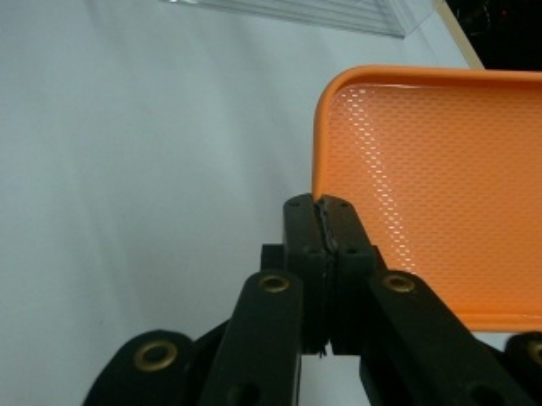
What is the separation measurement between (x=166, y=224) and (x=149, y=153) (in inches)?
1.46

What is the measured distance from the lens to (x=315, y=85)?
25.9cm

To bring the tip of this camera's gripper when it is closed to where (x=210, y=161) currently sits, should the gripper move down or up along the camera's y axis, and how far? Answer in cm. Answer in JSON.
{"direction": "up", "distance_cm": 2.8}

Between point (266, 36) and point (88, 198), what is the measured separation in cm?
16.7

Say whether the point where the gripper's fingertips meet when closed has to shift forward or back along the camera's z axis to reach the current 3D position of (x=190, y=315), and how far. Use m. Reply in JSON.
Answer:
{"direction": "forward", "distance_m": 0.046}

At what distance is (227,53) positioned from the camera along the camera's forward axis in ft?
0.76

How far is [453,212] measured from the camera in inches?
3.77

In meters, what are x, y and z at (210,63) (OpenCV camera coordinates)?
(-0.036, -0.084, 0.221)

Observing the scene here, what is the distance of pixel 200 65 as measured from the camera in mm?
217

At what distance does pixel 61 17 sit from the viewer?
0.19m

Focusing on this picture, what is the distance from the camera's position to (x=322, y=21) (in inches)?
11.63

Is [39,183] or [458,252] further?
[39,183]

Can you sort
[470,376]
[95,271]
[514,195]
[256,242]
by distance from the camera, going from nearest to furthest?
[470,376], [514,195], [95,271], [256,242]

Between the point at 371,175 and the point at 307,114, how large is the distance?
0.16 m

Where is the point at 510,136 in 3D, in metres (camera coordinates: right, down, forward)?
(0.061, -0.017, 0.091)

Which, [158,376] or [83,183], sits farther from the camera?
[83,183]

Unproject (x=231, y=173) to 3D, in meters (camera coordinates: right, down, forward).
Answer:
(-0.021, -0.016, 0.197)

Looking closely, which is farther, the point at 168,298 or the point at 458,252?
the point at 168,298

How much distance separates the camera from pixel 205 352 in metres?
0.06

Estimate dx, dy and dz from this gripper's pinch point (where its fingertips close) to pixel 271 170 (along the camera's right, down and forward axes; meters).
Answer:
(-0.012, -0.025, 0.098)

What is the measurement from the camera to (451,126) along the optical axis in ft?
0.30

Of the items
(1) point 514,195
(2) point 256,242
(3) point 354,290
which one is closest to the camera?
(3) point 354,290

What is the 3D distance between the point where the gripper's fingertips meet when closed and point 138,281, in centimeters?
8.4

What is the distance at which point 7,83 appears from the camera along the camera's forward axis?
0.16 metres

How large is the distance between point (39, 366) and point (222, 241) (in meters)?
0.08

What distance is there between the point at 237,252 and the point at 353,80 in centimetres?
11.2

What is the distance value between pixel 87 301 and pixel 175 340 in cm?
10.3
